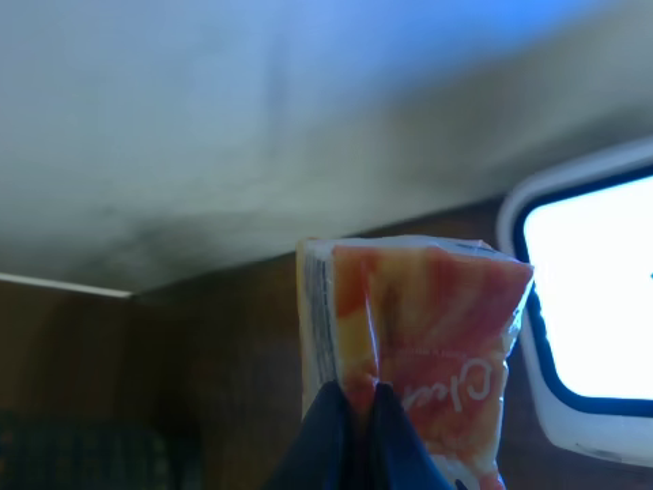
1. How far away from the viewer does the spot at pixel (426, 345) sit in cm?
9.3 centimeters
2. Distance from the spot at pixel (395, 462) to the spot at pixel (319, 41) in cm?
16.2 centimeters
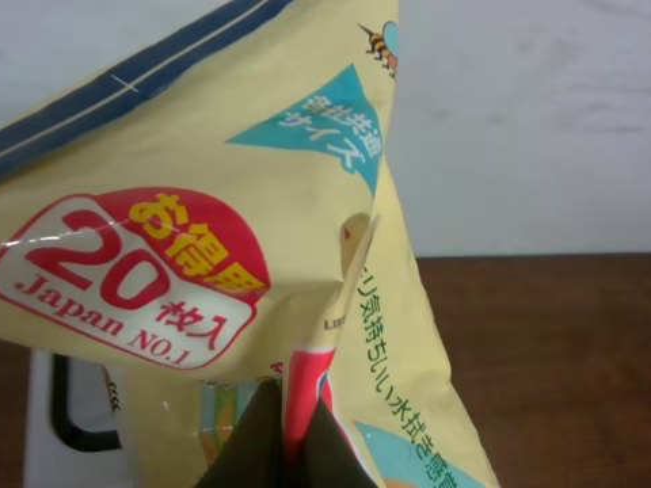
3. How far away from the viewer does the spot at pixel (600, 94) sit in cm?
23.3 centimeters
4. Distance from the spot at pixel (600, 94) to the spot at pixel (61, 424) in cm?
28.4 centimeters
